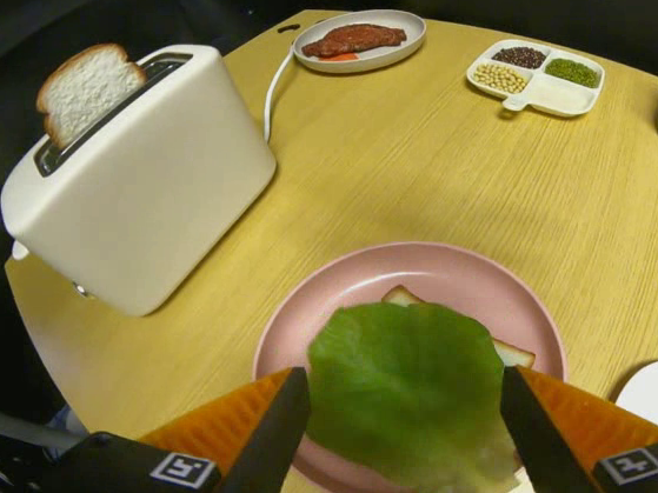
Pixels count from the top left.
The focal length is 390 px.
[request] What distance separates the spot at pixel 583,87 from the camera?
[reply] 34.2 centimeters
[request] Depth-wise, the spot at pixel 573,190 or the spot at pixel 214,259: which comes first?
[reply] The spot at pixel 573,190
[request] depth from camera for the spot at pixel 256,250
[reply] 35.2 centimeters
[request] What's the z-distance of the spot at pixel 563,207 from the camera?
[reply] 28.8 centimeters
